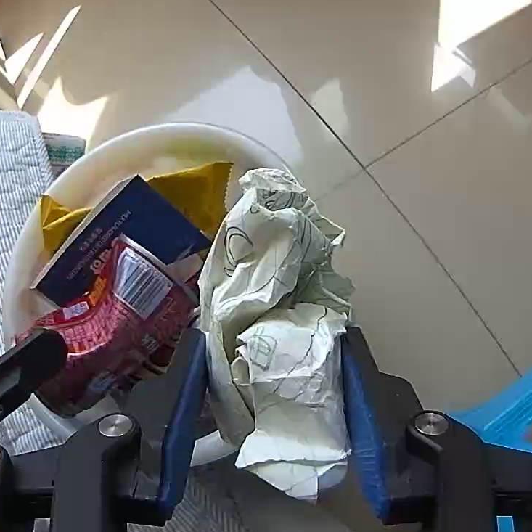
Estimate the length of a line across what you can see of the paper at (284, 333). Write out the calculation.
True size ≈ 3.6 cm
Edge pixels: (205, 332), (339, 335)
Apparent size = √((339 - 205)² + (335 - 332)²) = 134 px
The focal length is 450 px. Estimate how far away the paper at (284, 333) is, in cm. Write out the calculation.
Depth = focal length × true size / apparent size = 450 × 3.6 / 134 = 12.1 cm
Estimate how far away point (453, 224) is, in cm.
50.6
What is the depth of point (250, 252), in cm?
12.9
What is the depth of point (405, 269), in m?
0.500
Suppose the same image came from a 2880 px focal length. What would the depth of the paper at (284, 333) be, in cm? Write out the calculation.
Depth = focal length × true size / apparent size = 2880 × 3.6 / 134 = 77.4 cm
